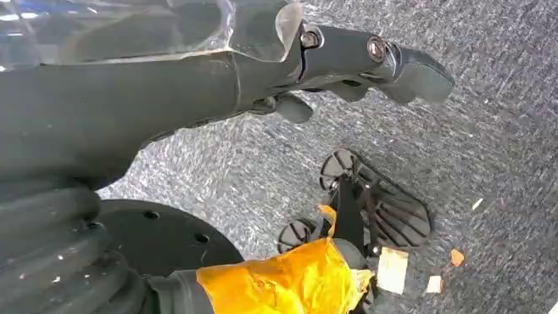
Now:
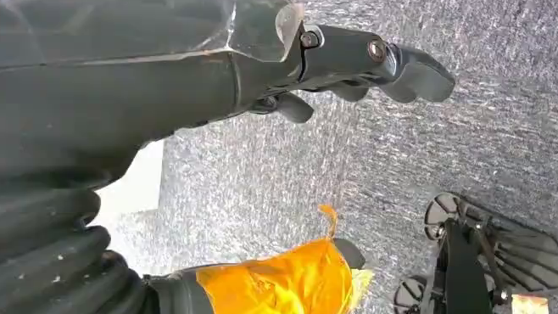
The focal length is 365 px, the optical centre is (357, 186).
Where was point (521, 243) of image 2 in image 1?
[399, 206]
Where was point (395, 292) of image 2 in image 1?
[281, 230]
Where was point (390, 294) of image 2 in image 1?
[276, 232]
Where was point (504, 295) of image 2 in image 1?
[375, 250]
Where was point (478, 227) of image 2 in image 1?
[367, 186]
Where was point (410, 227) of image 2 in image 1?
[306, 174]
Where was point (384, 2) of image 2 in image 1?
out of view
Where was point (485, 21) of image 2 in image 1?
out of view
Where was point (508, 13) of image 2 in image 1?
out of view
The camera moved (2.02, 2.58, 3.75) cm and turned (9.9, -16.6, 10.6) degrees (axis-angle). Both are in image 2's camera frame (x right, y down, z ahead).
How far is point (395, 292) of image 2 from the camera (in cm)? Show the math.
Match in image 1: (281, 230)
Lens distortion: small
Without the rotation = (281, 230) rotated by (-9.9, 16.6, -10.6) degrees = (402, 299)
Shift in x = 402 - 395 = 7 px, too small to triangulate
Depth ≈ 80.7 cm
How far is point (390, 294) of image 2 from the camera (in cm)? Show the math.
Match in image 1: (276, 232)
Lens distortion: small
Without the rotation = (276, 232) rotated by (-9.9, 16.6, -10.6) degrees = (398, 302)
Shift in x = 398 - 390 = 8 px, too small to triangulate
Depth ≈ 81.7 cm
